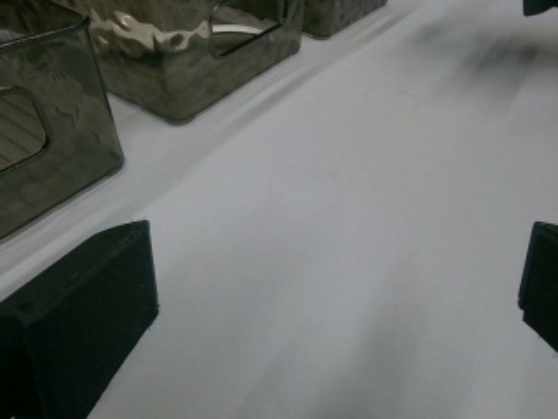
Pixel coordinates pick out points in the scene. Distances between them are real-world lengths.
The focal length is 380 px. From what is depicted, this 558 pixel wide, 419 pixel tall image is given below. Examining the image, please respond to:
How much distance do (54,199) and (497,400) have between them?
0.697ft

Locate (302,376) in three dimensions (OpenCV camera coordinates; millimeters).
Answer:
(9, 63, 142)

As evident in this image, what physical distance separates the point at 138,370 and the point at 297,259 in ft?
0.258

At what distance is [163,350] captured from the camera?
14.7cm

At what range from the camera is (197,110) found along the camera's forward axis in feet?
0.813

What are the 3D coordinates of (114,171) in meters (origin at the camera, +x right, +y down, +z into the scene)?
(-0.089, -0.020, 0.211)

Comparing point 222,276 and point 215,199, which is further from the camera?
point 215,199

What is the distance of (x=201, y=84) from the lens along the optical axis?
238 mm

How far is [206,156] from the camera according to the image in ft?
0.738

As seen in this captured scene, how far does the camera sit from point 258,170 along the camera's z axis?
21.8cm

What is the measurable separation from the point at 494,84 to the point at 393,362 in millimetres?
268

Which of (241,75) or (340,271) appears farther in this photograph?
(241,75)

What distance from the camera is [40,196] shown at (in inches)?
7.16

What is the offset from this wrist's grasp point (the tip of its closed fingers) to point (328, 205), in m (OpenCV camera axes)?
(0.010, -0.010, 0.090)

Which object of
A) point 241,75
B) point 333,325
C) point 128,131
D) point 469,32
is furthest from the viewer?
point 469,32

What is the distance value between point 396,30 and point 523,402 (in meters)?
0.342

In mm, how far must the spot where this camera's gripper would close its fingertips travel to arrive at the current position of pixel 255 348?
64

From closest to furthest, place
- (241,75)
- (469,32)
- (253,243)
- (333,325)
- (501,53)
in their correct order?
(333,325) → (253,243) → (241,75) → (501,53) → (469,32)

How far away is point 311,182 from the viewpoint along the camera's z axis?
8.42 inches

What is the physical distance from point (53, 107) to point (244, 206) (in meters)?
0.095

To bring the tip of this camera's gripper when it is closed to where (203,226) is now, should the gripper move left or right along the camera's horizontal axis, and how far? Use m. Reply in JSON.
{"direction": "left", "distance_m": 0.054}

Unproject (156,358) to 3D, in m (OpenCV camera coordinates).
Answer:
(-0.046, 0.056, 0.144)

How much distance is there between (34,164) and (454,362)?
196 mm

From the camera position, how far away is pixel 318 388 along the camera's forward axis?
0.457ft

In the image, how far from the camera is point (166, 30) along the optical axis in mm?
200

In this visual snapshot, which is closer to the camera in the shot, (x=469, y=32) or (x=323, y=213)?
(x=323, y=213)

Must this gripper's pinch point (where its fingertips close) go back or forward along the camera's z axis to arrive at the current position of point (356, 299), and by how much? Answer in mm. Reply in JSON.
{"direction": "forward", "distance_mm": 52}
